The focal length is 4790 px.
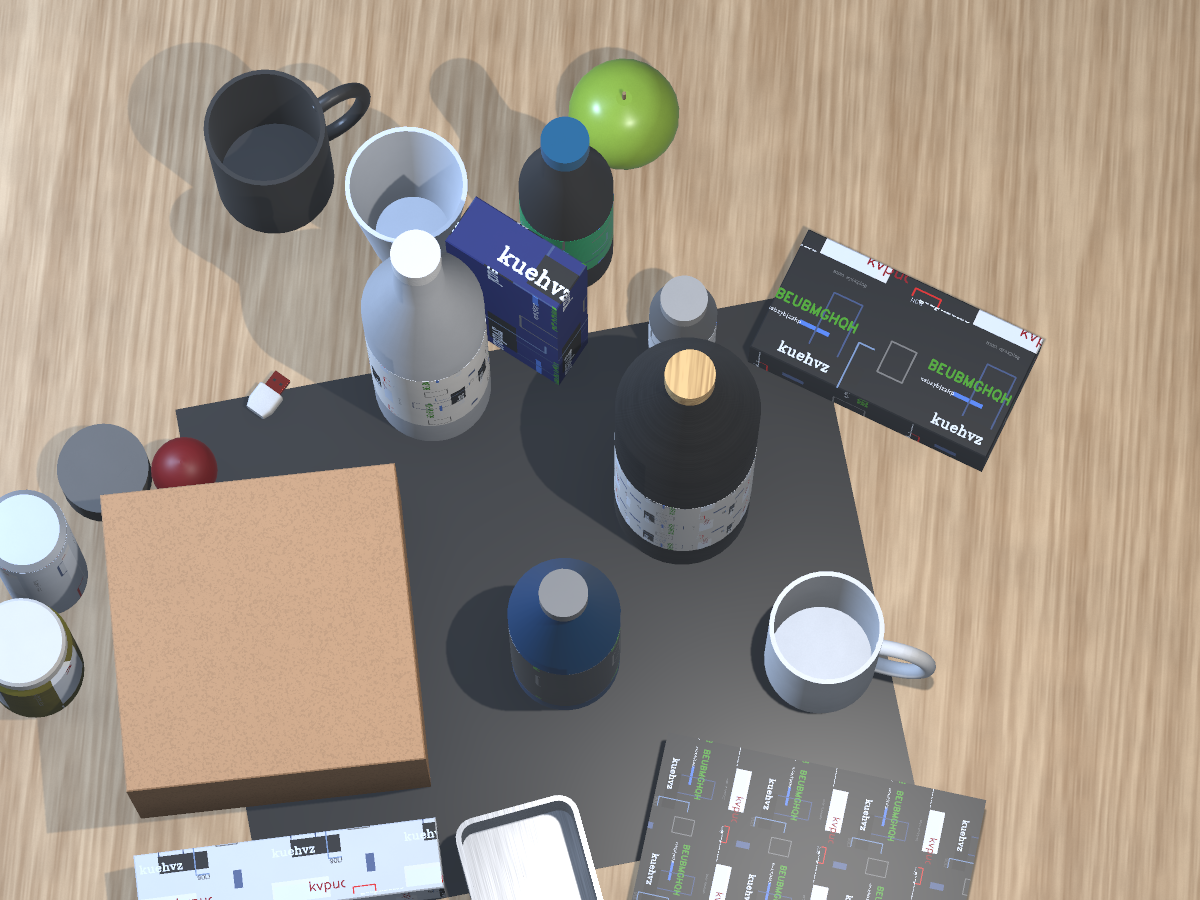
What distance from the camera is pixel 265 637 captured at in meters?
2.983

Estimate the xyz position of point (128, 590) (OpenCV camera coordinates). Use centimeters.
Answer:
(-29.4, 8.8, 299.1)

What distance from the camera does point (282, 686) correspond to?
2976mm

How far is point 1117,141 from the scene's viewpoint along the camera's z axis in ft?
10.388

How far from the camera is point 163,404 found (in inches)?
122.95

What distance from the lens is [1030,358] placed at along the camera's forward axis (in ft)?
10.135

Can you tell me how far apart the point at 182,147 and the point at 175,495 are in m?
0.279

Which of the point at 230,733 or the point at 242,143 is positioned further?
the point at 242,143

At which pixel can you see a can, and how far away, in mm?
[39, 551], 2961 mm

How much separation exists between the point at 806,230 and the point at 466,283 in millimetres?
315

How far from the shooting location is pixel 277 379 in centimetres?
311.9

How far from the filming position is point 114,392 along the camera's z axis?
10.252ft

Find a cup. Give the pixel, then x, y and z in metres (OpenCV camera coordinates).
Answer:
(405, 186), at (-0.127, -0.172, 3.136)

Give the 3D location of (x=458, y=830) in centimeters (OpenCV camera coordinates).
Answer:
(-8.9, 23.9, 301.4)

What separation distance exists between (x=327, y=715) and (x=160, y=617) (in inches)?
4.80

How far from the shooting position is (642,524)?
302.3cm

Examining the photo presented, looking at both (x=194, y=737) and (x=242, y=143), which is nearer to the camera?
(x=194, y=737)

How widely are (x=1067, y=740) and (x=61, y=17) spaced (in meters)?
0.819
